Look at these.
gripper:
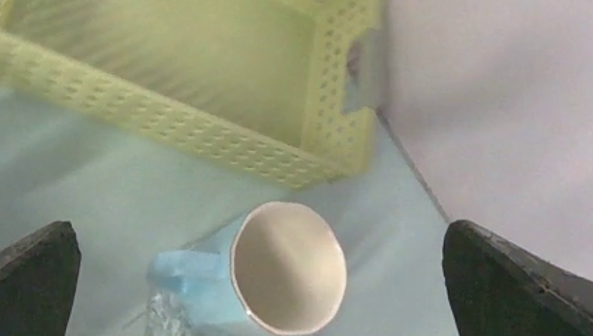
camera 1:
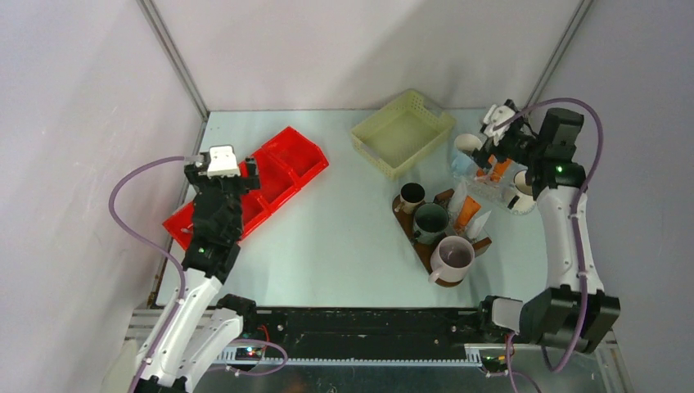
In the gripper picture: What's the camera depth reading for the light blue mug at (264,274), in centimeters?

The camera is separated from the light blue mug at (264,274) by 41.3 centimetres.

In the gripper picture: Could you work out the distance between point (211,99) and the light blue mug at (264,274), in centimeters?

The straight-line distance between point (211,99) and the light blue mug at (264,274) is 17.2 centimetres.

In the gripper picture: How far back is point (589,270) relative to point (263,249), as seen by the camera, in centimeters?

Seen from the camera, point (589,270) lies further off than point (263,249) by about 16.8 centimetres.

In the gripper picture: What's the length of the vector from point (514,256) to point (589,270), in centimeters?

The vector from point (514,256) to point (589,270) has a length of 51.4 centimetres.

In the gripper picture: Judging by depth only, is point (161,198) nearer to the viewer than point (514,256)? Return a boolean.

False

